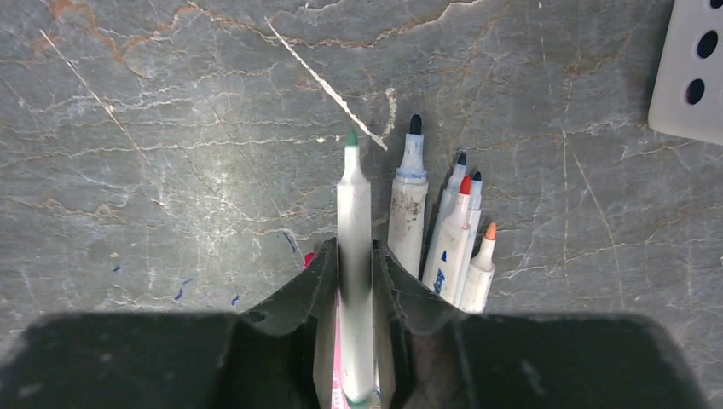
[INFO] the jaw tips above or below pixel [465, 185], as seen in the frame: below
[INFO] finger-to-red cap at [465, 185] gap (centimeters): 5.3
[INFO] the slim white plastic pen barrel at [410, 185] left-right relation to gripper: right
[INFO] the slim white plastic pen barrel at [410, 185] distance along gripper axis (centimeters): 1.9
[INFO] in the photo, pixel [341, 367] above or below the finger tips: below
